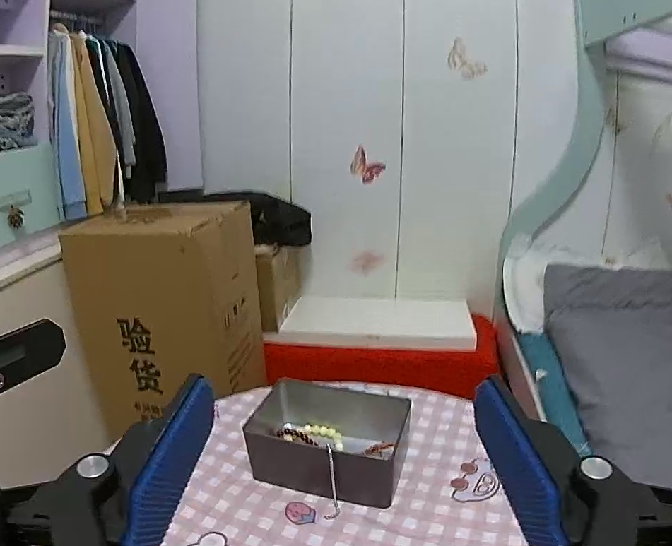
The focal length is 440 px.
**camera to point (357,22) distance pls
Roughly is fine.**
Approx. 1.3 metres

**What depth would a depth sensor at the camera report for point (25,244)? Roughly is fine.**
Approx. 1.0 metres

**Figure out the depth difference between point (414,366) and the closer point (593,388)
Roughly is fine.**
Approx. 0.5 metres

